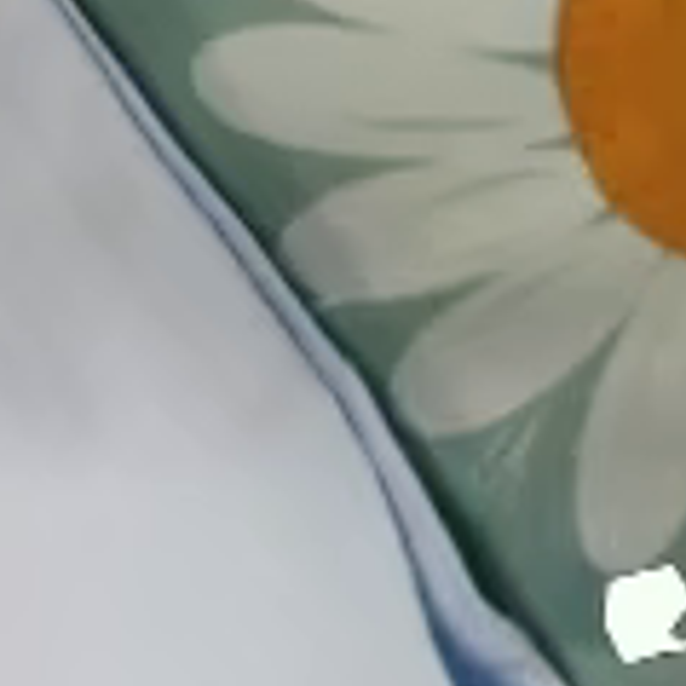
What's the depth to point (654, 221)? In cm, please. 13.0 centimetres
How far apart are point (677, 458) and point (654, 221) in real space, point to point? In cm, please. 2.7 centimetres
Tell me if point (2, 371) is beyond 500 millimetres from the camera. no
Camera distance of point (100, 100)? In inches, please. 6.1 inches
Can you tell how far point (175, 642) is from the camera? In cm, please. 20.4 centimetres
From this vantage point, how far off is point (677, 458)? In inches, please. 5.6 inches
